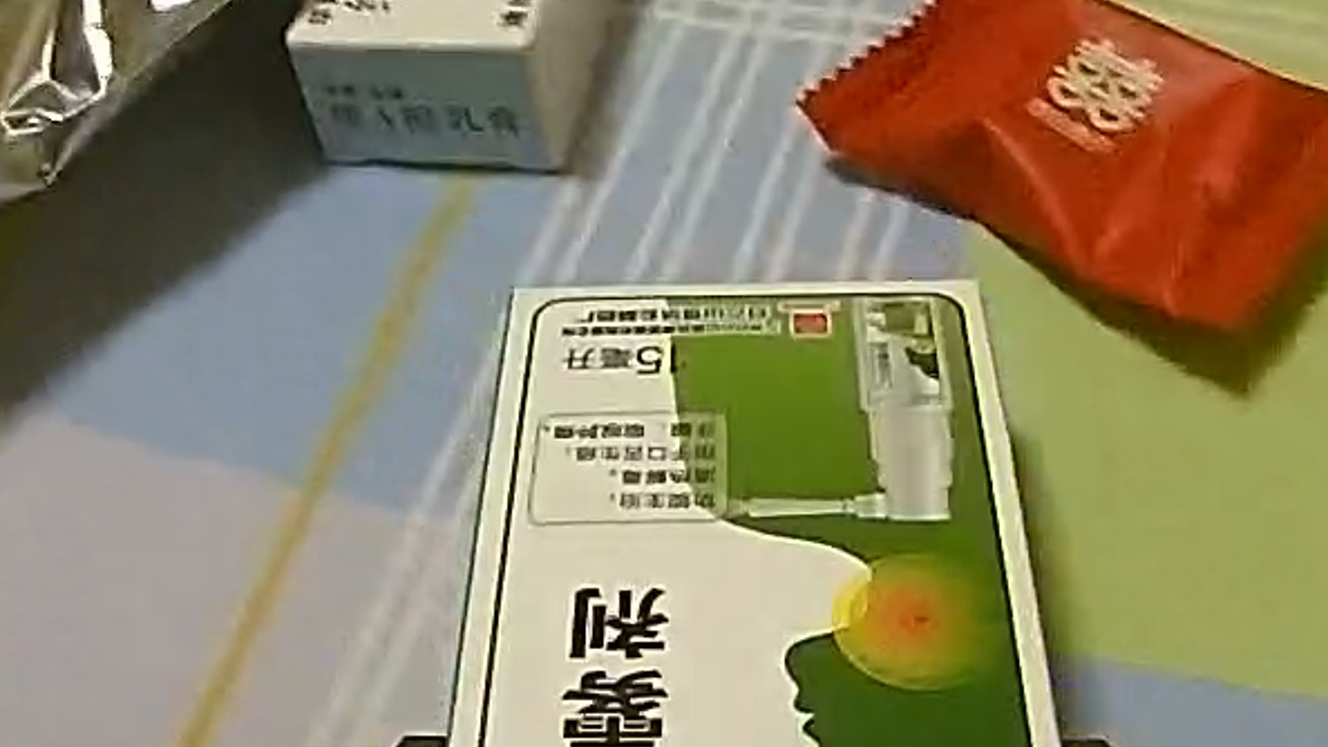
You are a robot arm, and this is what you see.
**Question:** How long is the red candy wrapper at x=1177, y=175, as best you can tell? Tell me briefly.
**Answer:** About 6.8 cm.

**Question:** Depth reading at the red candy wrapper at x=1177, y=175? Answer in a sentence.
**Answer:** The camera is 22.2 cm from the red candy wrapper at x=1177, y=175.

